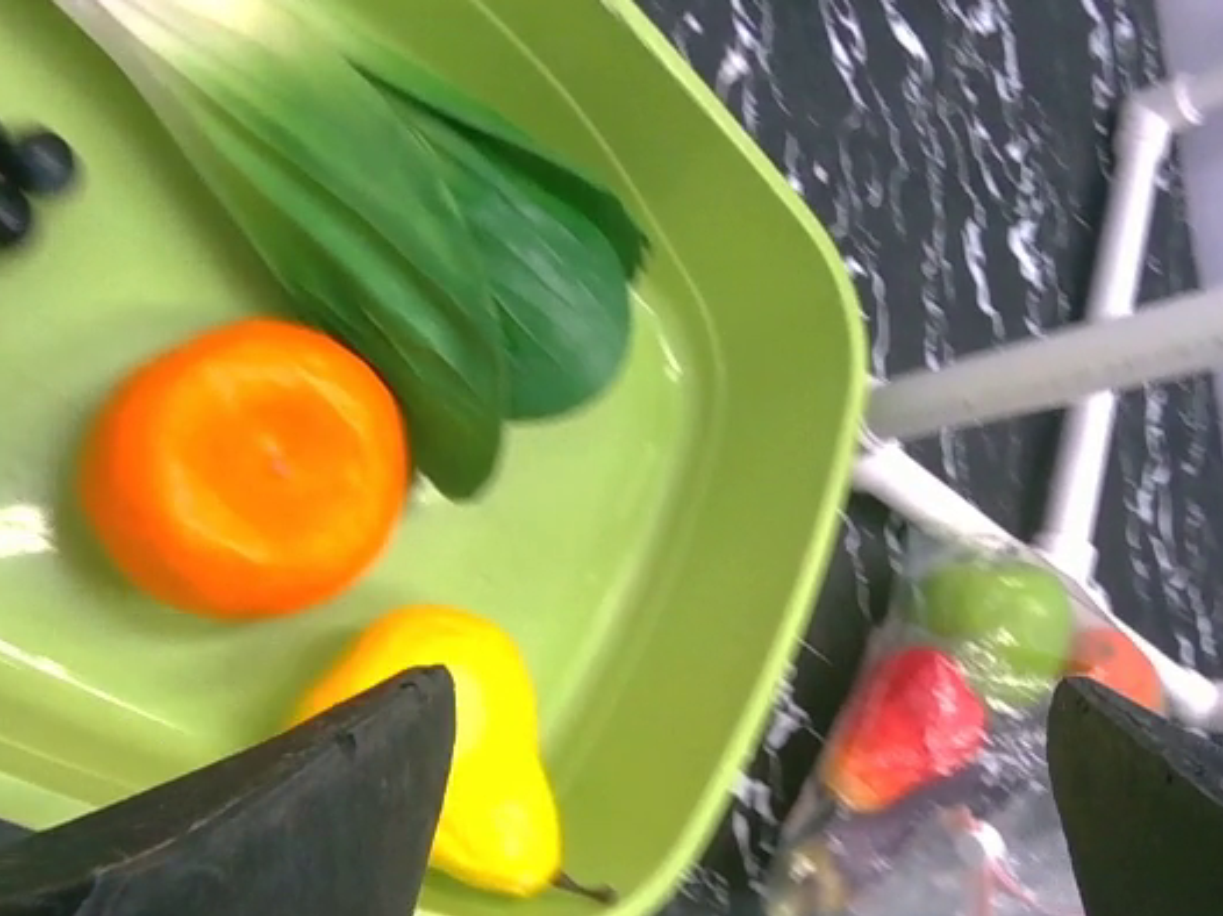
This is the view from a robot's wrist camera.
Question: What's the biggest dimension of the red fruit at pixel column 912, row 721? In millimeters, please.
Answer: 76 mm.

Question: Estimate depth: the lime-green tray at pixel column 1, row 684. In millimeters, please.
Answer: 261 mm.

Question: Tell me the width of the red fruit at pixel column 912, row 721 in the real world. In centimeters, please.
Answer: 4.8 cm.

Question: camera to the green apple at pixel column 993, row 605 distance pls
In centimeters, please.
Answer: 44.8 cm.

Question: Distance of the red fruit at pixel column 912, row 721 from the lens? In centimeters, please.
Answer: 42.3 cm.

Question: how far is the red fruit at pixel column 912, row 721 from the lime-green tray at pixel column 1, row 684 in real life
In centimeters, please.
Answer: 31.1 cm.

